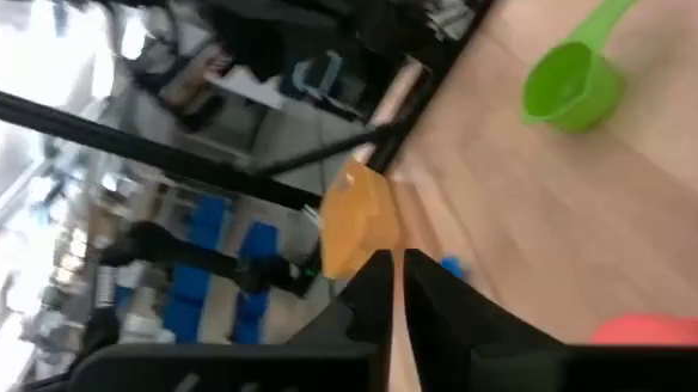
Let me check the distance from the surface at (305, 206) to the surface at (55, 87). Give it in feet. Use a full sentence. A straight line from the surface at (305, 206) to the surface at (55, 87) would be 13.6 feet long.
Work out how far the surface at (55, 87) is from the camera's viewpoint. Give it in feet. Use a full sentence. Seen from the camera, the surface at (55, 87) lies at a depth of 12.2 feet.
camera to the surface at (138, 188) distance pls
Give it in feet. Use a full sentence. The image puts the surface at (138, 188) at a depth of 12.6 feet.
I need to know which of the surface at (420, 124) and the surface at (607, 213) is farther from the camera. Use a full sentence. Between the surface at (420, 124) and the surface at (607, 213), the greater distance from the camera belongs to the surface at (420, 124).
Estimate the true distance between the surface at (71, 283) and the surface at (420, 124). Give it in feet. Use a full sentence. Taking depth into account, the surface at (71, 283) and the surface at (420, 124) are 11.3 feet apart.
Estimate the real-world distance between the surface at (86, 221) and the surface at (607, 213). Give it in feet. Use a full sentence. Taking depth into account, the surface at (86, 221) and the surface at (607, 213) are 13.2 feet apart.
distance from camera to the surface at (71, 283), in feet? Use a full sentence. In this image, the depth of the surface at (71, 283) is roughly 10.1 feet.
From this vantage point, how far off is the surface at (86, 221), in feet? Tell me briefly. The depth at the surface at (86, 221) is 11.3 feet.
